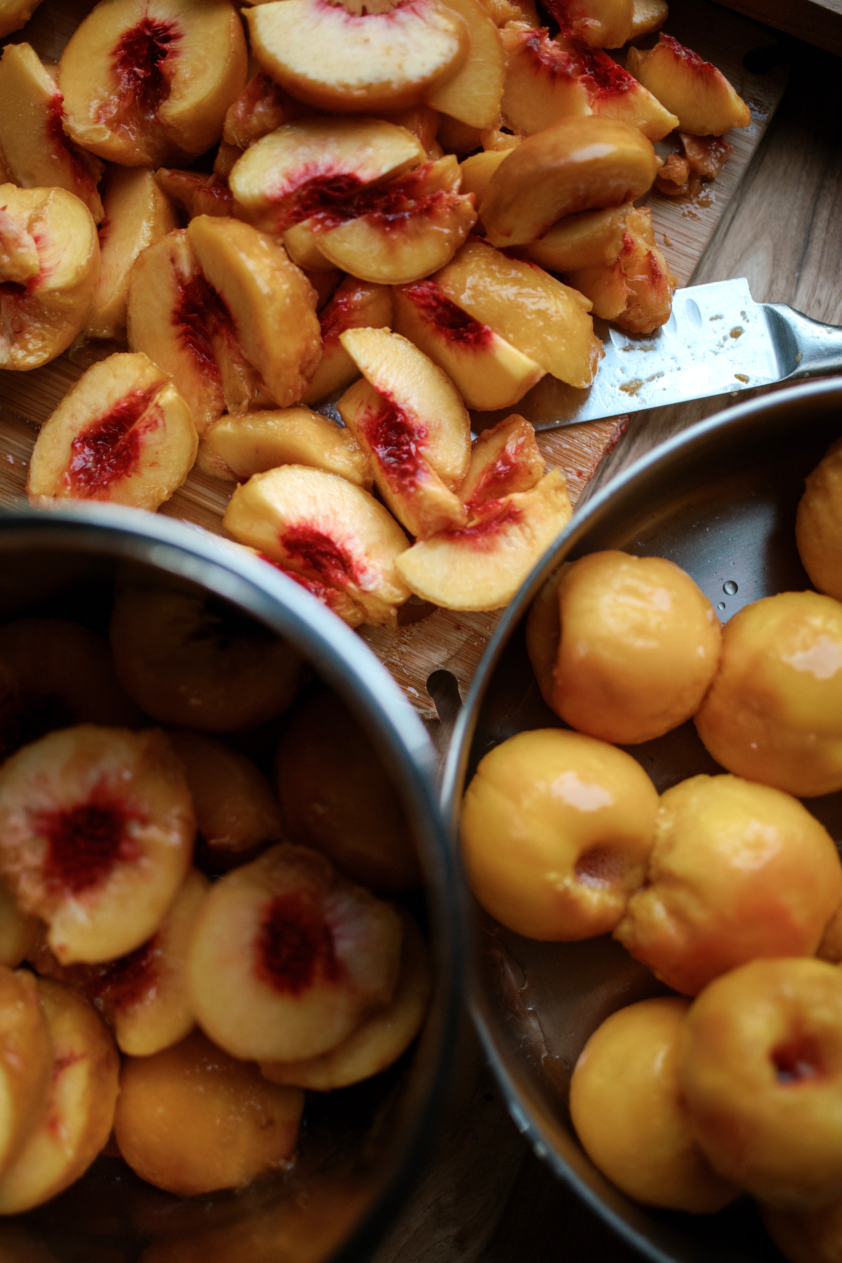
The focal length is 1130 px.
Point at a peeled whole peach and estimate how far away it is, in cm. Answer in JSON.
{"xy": [558, 833], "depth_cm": 35.2}
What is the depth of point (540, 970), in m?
0.41
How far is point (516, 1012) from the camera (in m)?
0.41
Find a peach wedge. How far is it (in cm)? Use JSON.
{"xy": [489, 549], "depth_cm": 40.5}
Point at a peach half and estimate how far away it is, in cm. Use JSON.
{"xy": [290, 958], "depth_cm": 32.4}
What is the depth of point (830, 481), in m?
0.40
